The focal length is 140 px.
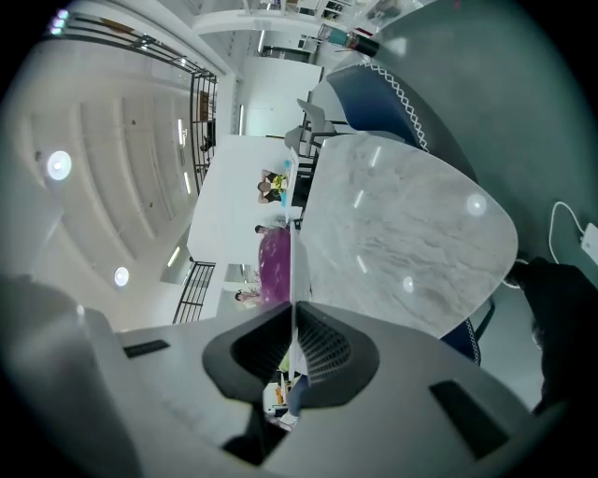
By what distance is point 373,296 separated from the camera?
0.205 metres

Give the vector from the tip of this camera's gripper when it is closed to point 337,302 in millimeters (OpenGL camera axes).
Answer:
(103, -113, -212)

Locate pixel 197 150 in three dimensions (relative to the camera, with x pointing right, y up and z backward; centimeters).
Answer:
(-298.4, 250.0, -329.1)

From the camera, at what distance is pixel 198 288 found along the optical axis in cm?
346.8

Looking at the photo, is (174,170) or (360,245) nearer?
(360,245)

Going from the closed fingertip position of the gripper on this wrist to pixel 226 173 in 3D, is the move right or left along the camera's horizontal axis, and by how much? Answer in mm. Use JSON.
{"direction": "left", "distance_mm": 1415}

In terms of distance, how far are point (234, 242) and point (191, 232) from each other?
1.246 meters

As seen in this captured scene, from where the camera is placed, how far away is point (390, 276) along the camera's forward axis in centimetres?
17.7

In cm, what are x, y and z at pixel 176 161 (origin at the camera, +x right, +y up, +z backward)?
(-480.9, 291.6, -413.6)

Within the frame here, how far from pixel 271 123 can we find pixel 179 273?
535.9cm

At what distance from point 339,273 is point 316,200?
1.104 feet

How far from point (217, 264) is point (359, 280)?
15.222 feet

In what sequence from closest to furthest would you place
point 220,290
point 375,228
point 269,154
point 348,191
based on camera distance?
1. point 375,228
2. point 348,191
3. point 269,154
4. point 220,290

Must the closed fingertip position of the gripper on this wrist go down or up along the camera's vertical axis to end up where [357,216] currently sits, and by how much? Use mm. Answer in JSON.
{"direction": "up", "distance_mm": 91}

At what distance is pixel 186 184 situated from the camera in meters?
5.164

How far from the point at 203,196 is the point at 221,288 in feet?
8.133

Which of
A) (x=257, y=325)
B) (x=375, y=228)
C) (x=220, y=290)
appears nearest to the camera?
(x=257, y=325)

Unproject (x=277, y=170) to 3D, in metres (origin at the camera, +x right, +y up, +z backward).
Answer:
(-0.392, 1.246, -2.564)

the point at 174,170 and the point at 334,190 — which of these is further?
the point at 174,170

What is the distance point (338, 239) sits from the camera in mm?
347

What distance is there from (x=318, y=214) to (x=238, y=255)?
379.0cm

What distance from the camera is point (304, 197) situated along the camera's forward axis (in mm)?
1811

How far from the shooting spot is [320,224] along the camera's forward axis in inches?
19.55

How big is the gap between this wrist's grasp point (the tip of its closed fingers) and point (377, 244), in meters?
0.174

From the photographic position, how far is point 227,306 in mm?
3650

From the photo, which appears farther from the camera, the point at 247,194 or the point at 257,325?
the point at 247,194

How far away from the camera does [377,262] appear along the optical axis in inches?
8.10
